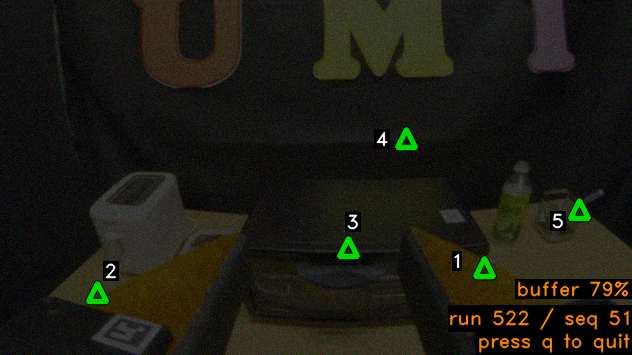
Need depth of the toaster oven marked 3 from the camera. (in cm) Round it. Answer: The distance between the lens and the toaster oven marked 3 is 45 cm.
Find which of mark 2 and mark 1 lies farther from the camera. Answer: Given mark 2 and mark 1, the farther one from the lens is mark 2.
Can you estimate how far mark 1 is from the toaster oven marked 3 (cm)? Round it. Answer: A straight line from the toaster oven marked 3 to mark 1 would be 34 cm long.
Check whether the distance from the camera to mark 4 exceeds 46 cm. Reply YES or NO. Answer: YES
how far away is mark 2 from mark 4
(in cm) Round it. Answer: As the crow flies, mark 4 to mark 2 is 79 cm.
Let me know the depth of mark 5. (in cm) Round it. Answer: The z-distance from the camera to mark 5 is 64 cm.
